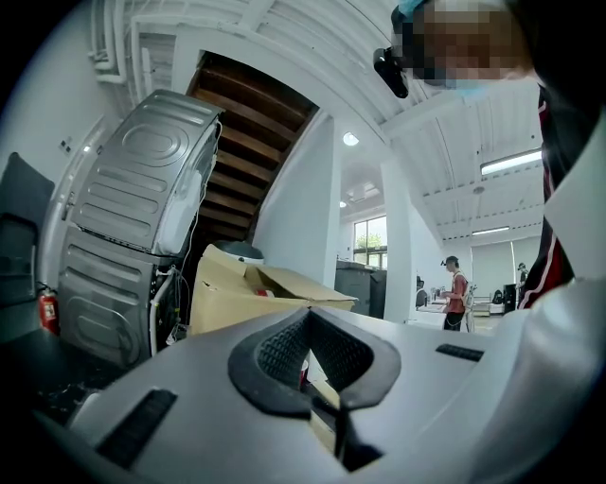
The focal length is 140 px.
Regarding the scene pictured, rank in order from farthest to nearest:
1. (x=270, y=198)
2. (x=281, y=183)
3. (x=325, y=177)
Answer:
1. (x=270, y=198)
2. (x=281, y=183)
3. (x=325, y=177)

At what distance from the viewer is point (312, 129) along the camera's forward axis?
147.7 cm

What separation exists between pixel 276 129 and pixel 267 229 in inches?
45.58

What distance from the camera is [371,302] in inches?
50.97

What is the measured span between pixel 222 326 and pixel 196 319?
78 millimetres

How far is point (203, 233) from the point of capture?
72.56 inches

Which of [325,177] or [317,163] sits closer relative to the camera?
[325,177]

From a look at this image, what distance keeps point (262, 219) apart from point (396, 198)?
1.777 m

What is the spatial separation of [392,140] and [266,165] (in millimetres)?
1632

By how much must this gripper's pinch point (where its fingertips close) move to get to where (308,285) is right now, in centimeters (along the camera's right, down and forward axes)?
(0.9, 15.7, 53.3)

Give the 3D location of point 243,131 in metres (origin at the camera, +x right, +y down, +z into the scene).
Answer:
(-0.645, -1.151, 1.243)

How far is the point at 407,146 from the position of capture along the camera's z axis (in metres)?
1.453

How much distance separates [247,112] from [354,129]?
107.6 centimetres

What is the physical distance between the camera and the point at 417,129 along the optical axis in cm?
117.3

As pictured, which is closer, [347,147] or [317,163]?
[317,163]

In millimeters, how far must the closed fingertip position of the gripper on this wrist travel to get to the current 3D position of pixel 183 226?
768

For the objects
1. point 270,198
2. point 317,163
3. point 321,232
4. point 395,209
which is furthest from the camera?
point 270,198

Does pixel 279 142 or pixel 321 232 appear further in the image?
pixel 279 142

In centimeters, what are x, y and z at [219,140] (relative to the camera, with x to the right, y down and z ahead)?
(-88.5, -103.5, 118.0)

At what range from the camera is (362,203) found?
558.6cm

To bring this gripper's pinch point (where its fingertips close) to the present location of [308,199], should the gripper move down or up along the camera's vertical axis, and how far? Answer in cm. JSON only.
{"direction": "up", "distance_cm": 37.5}

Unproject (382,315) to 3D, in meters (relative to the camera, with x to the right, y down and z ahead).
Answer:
(0.788, 0.772, 1.252)

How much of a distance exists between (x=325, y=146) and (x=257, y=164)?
86.8cm

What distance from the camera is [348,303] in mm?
517

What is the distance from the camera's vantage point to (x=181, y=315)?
0.736m

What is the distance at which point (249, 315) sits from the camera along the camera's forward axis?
33.4 centimetres

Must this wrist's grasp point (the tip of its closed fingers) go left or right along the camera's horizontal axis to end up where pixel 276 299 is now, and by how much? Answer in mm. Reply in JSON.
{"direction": "left", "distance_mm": 84}
